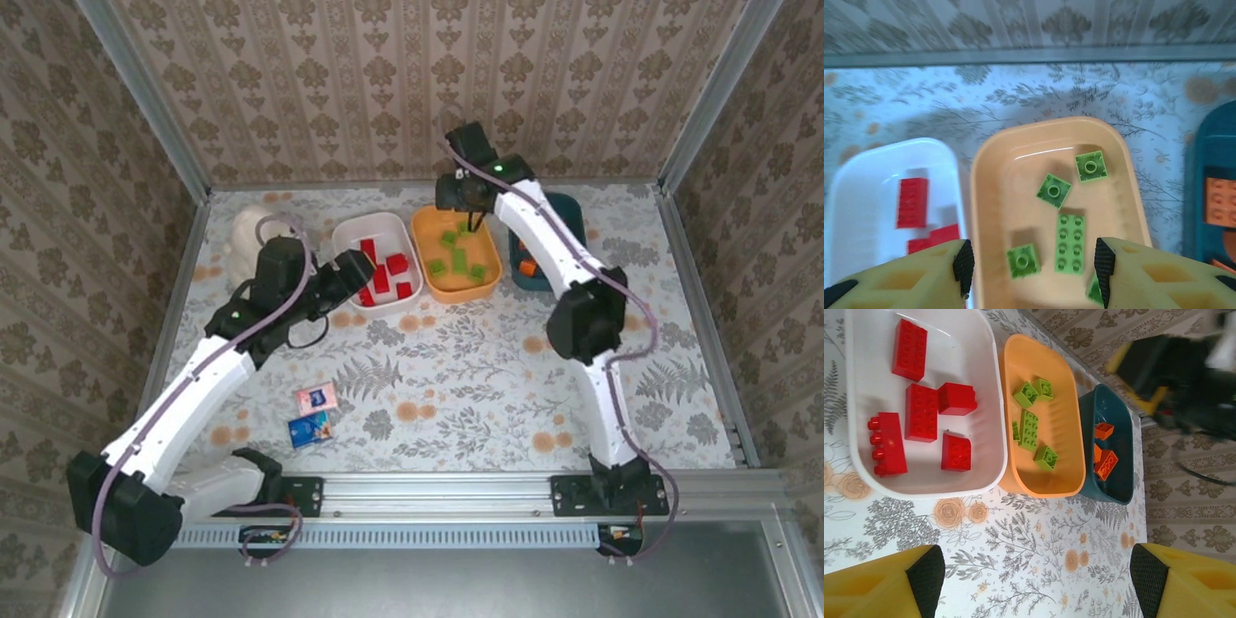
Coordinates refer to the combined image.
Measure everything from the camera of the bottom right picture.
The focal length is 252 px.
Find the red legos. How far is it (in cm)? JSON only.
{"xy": [920, 421], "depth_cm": 28.7}
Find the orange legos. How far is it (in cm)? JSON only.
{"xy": [1105, 463], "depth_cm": 55.3}
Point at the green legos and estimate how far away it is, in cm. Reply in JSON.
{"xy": [1030, 428], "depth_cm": 42.7}
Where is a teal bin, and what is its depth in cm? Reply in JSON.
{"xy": [1123, 431], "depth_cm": 60.1}
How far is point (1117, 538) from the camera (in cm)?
59.3
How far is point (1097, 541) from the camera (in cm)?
53.3
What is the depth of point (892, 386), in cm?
29.0
